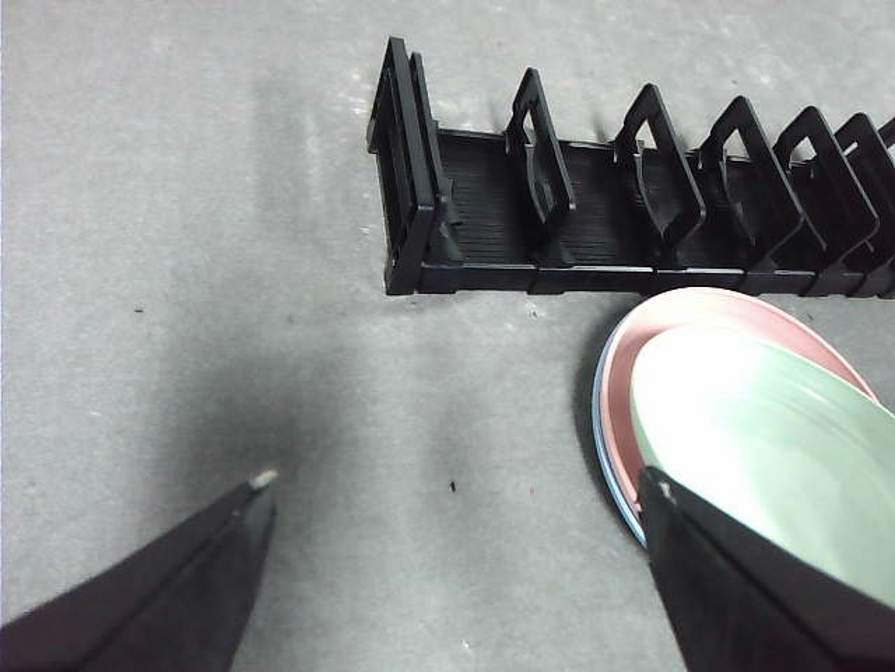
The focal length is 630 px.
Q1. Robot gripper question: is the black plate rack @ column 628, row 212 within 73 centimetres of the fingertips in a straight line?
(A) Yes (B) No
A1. A

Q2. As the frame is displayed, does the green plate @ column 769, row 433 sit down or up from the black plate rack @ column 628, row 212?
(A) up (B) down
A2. B

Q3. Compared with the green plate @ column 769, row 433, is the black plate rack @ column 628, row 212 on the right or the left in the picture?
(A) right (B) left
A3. B

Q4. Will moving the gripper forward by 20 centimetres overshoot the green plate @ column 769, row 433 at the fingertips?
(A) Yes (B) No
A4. B

